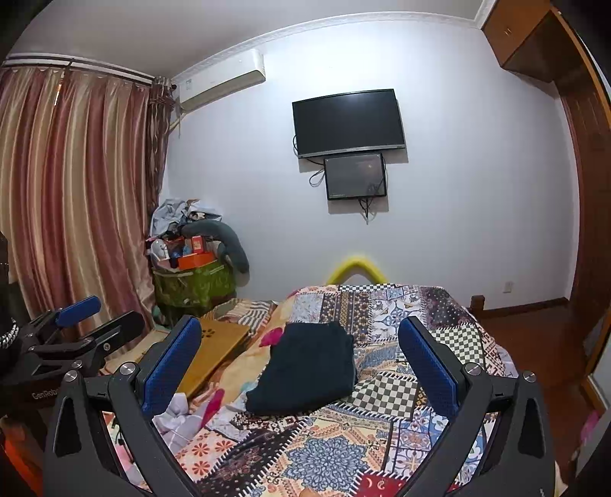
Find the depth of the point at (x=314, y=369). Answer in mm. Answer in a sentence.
The distance between the lens and the point at (x=314, y=369) is 511 millimeters.

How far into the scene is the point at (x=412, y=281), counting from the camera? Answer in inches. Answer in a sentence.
From where the picture was taken, the point at (x=412, y=281) is about 61.4 inches away.

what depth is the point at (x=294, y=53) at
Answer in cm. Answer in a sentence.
The z-distance from the camera to the point at (x=294, y=53) is 138.9 centimeters.

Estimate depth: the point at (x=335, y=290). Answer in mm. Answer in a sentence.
From where the picture was taken, the point at (x=335, y=290) is about 973 millimeters away.

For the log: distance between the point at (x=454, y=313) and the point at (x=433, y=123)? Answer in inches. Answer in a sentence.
In the real scene, the point at (x=454, y=313) and the point at (x=433, y=123) are separated by 52.0 inches, point to point.

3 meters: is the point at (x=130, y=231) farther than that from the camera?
no

